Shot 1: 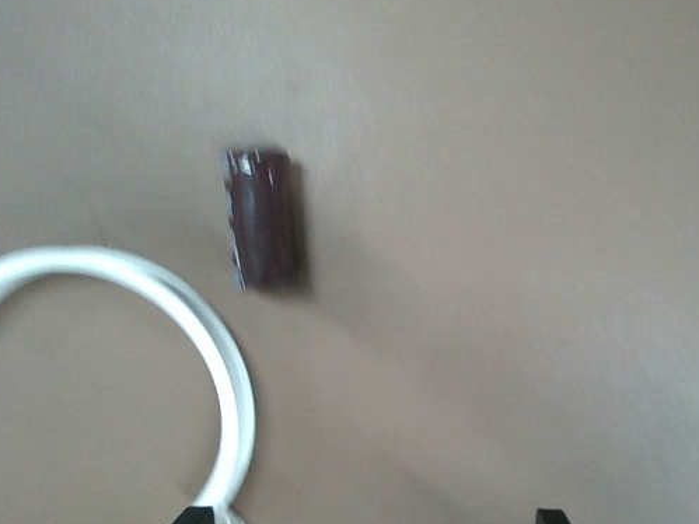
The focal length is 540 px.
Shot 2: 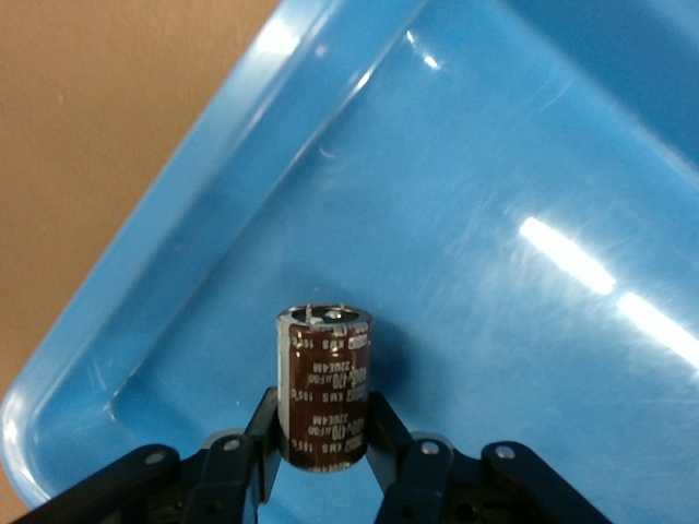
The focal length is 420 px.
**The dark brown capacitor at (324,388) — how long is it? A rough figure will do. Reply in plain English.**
Somewhere around 50 mm.

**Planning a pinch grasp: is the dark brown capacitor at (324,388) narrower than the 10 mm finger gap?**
No

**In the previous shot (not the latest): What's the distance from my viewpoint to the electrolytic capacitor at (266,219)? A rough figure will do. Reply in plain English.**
Approximately 240 mm.

